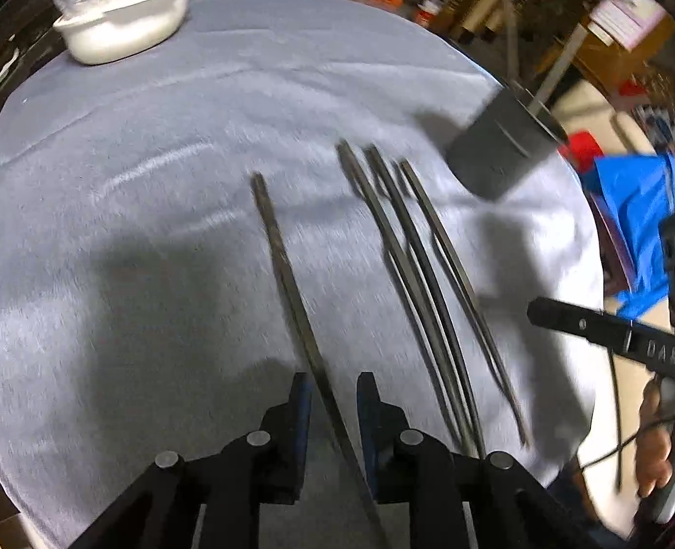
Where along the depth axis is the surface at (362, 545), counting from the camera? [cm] 11.4 centimeters.
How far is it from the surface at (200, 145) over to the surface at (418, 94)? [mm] 261 millimeters.
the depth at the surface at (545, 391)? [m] 0.198 meters.
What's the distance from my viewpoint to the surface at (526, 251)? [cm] 25.1 centimeters.
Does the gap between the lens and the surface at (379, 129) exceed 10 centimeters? Yes.
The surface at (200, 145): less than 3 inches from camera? No.
